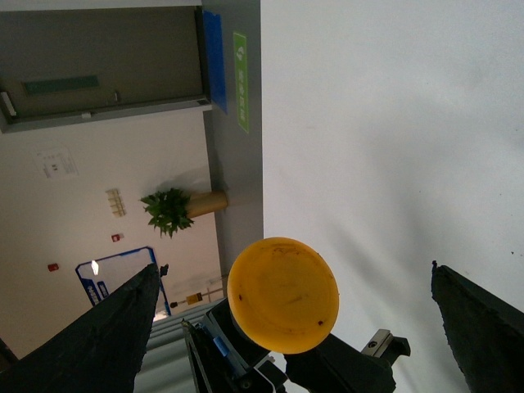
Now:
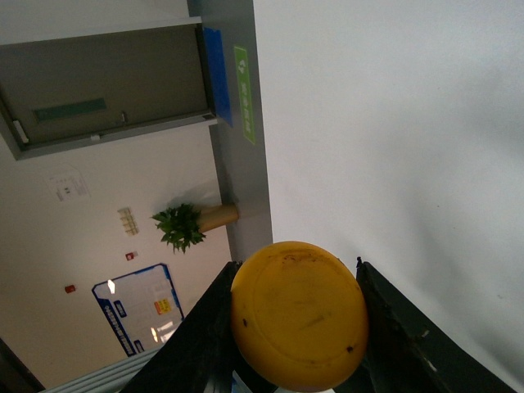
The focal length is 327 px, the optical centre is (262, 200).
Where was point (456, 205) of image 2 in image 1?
[436, 191]
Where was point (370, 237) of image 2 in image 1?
[357, 220]
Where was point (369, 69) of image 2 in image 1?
[367, 61]
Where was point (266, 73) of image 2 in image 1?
[268, 59]
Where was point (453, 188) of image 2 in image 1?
[434, 175]
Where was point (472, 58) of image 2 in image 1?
[458, 57]
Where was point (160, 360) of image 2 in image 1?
on the gripper
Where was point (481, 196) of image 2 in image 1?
[458, 182]
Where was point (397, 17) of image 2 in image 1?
[395, 15]
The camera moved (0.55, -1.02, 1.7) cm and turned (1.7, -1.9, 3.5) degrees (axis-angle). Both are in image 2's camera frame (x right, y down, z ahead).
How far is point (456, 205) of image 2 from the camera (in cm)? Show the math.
In image 1: (436, 191)
Lens distortion: small
With the camera's turn undone = (436, 191) rotated by (-1.7, 1.9, -3.5) degrees = (449, 189)
Disparity in y = 189 - 205 = -16 px
Pixels from centre = 189 - 200 = -11 px
Depth = (focal length × move down - pixels from centre × move ahead) / disparity = (327 × (-1.02) - (-11) × 1.7) / (-16) = (-333.54 - (-18.7)) / (-16) = -314.84 / (-16) = 19.7 cm
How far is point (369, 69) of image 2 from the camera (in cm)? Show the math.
In image 1: (367, 61)
Lens distortion: small
With the camera's turn undone = (367, 61) rotated by (-1.7, 1.9, -3.5) degrees = (369, 64)
Disparity in y = 64 - 69 = -5 px, too small to triangulate
Depth ≈ 22.0 cm
